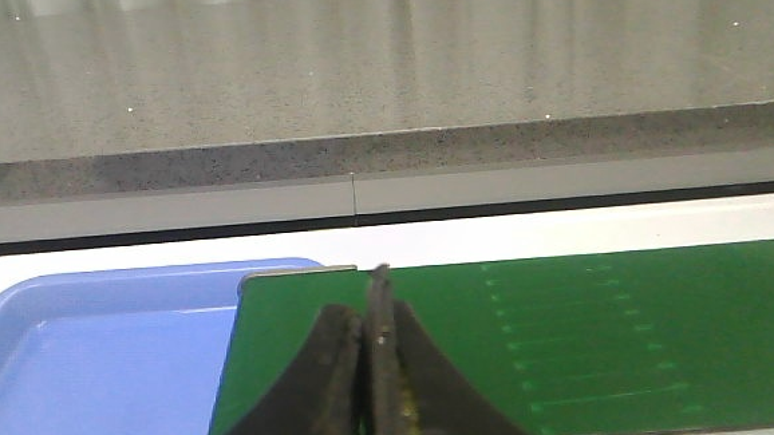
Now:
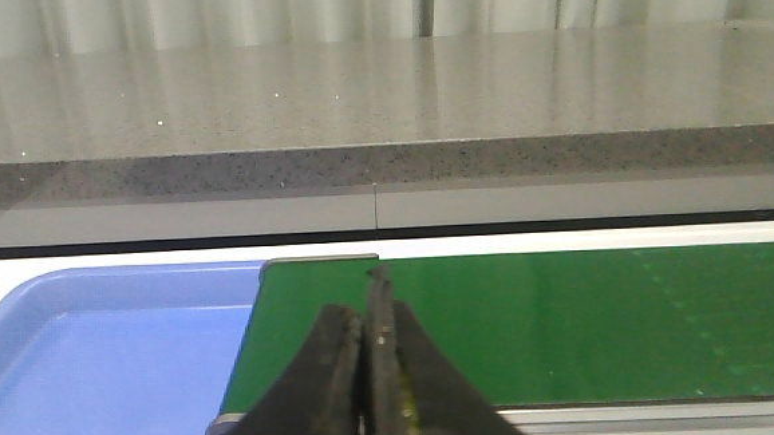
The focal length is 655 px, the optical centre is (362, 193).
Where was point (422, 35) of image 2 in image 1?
out of view
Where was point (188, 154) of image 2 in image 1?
[160, 150]
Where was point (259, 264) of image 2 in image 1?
[238, 269]
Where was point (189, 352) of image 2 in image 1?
[172, 362]
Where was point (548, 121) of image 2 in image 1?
[525, 102]
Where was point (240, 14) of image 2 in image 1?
out of view
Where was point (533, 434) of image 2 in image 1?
out of view
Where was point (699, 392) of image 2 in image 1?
[668, 423]
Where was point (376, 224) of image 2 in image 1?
[355, 210]
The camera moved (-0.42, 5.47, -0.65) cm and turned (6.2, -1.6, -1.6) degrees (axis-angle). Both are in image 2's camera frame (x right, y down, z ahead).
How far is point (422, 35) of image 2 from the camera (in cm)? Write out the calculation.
In image 1: out of view, so can't triangulate
Depth by eye ≈ 113.9 cm
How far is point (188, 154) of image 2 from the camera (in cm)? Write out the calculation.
In image 1: (160, 150)
Lens distortion: small
Without the rotation = (160, 150) rotated by (-6.2, 1.6, 1.6) degrees = (180, 216)
Parallax in y = 216 − 154 = 62 px
Pixels from centre = 216 − 193 = 23 px
Depth = (focal length × move down − pixels from centre × move ahead) ÷ parallax = (655 × 5.47 − 23 × (-0.65)) ÷ 62 = (3582.85 − (-14.95)) ÷ 62 = 3597.8 ÷ 62 = 58.0 cm
